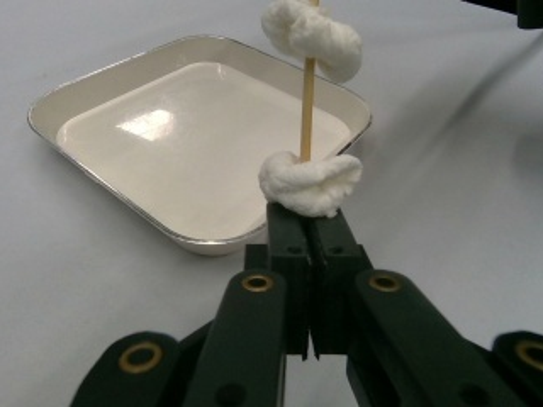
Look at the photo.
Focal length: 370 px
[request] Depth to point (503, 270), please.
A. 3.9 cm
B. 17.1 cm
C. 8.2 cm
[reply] B.
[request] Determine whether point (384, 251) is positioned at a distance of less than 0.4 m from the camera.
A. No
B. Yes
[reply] B.
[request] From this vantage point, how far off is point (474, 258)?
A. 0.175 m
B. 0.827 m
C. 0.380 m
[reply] A.
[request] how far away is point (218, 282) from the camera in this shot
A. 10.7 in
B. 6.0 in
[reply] B.
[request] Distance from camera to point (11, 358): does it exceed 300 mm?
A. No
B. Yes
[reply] A.
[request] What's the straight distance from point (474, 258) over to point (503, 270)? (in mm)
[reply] 13 mm
